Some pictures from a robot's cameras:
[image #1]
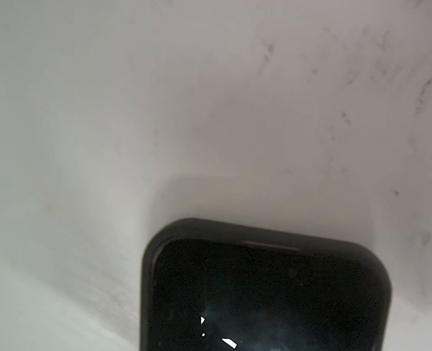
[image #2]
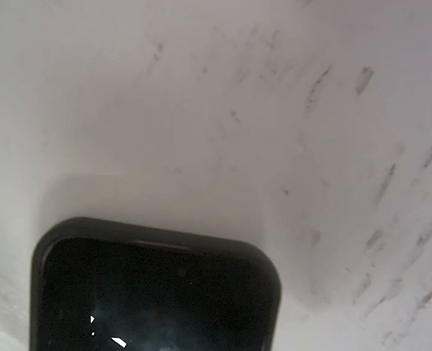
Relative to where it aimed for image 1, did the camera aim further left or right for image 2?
right
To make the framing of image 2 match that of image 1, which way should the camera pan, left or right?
left
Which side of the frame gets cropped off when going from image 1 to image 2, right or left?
left
